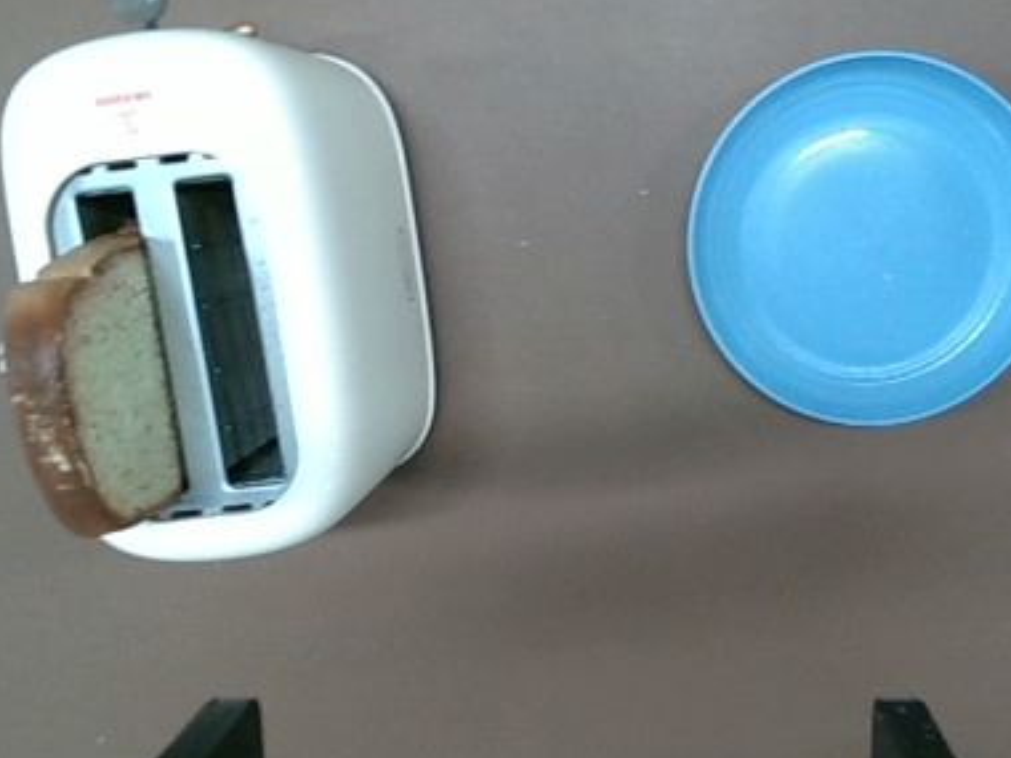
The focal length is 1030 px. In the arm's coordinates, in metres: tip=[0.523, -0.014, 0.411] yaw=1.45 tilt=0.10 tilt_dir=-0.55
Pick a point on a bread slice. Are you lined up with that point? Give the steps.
Bread slice: pixel (86, 360)
Spot straight below the gripper: (647, 309)
Gap right in the picture ≈ -0.196 m
Gap up in the picture ≈ 0.019 m (as if seen from straight overhead; perspective puts the point's pixel below the landing spot)
Picture right, in the arm's axes = (cos(yaw), sin(yaw)) = (cos(1.45), sin(1.45)) = (0.121, 0.993)
Picture up, in the arm's axes = (-sin(yaw), cos(yaw)) = (-0.993, 0.121)
Move = gap right · picture right + gap up · picture up = -0.196 · (0.121, 0.993) + 0.019 · (-0.993, 0.121) = (-0.043, -0.192) m
New position = tip + move = (0.523, -0.014) + (-0.043, -0.192) = (0.480, -0.206) m
Length of the move = √((-0.043)² + (-0.192)²) = 0.197 m
Lined up (within 0.02 m)? 0.197 ≥ 0.02, so no
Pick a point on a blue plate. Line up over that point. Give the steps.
Blue plate: pixel (873, 227)
Spot straight below the gripper: (647, 309)
Gap right in the picture ≈ 0.125 m
Gap up in the picture ≈ 0.043 m
Picture right, in the arm's axes = (cos(yaw), sin(yaw)) = (cos(1.45), sin(1.45)) = (0.121, 0.993)
Picture up, in the arm's axes = (-sin(yaw), cos(yaw)) = (-0.993, 0.121)
Move = gap right · picture right + gap up · picture up = 0.125 · (0.121, 0.993) + 0.043 · (-0.993, 0.121) = (-0.028, 0.129) m
New position = tip + move = (0.523, -0.014) + (-0.028, 0.129) = (0.495, 0.115) m
Length of the move = √((-0.028)² + 0.129²) = 0.132 m
Already lined up (within 0.02 m)? 0.132 ≥ 0.02, so no
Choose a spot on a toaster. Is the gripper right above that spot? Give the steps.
Toaster: pixel (246, 147)
Spot straight below the gripper: (647, 309)
Gap right in the picture ≈ -0.154 m
Gap up in the picture ≈ 0.093 m
Picture right, in the arm's axes = (cos(yaw), sin(yaw)) = (cos(1.45), sin(1.45)) = (0.121, 0.993)
Picture up, in the arm's axes = (-sin(yaw), cos(yaw)) = (-0.993, 0.121)
Move = gap right · picture right + gap up · picture up = -0.154 · (0.121, 0.993) + 0.093 · (-0.993, 0.121) = (-0.111, -0.142) m
New position = tip + move = (0.523, -0.014) + (-0.111, -0.142) = (0.412, -0.156) m
Length of the move = √((-0.111)² + (-0.142)²) = 0.180 m
Lined up (within 0.02 m)? 0.180 ≥ 0.02, so no
